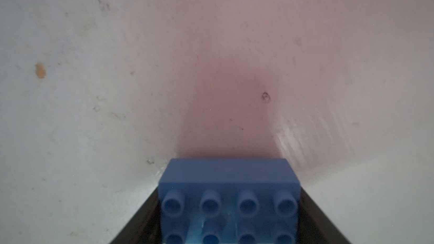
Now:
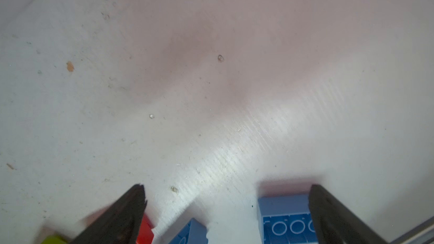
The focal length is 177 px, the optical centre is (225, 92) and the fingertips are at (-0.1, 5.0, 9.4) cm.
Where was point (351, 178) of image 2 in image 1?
out of view
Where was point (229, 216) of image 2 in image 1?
out of view
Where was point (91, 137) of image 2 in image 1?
[59, 174]
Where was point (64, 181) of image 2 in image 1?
[13, 226]
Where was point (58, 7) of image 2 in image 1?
out of view
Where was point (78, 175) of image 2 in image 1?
[35, 221]
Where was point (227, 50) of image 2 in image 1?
[279, 86]
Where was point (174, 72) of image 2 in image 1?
[193, 104]
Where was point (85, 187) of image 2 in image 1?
[41, 238]
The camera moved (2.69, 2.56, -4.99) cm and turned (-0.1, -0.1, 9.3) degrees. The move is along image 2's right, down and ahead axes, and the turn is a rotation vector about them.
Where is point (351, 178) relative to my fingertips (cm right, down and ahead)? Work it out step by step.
In image 1: out of view, so can't triangulate
Depth by eye: about 17.2 cm
Right of the camera: about 12.3 cm
Down from the camera: about 7.8 cm
Offset = (right, down, depth) - fingertips = (12.3, 7.8, 17.2) - (-0.1, 5.0, 9.4) = (12.4, 2.8, 7.8) cm
Would closing now pinch that exact spot? no
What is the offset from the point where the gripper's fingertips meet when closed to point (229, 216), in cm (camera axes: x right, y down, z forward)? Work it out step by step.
In image 1: out of view, so can't triangulate
Depth by eye: about 17.7 cm
Right of the camera: about 0.4 cm
Down from the camera: about 11.6 cm
Offset = (right, down, depth) - fingertips = (0.4, 11.6, 17.7) - (-0.1, 5.0, 9.4) = (0.5, 6.6, 8.3) cm
Would closing now pinch that exact spot? no
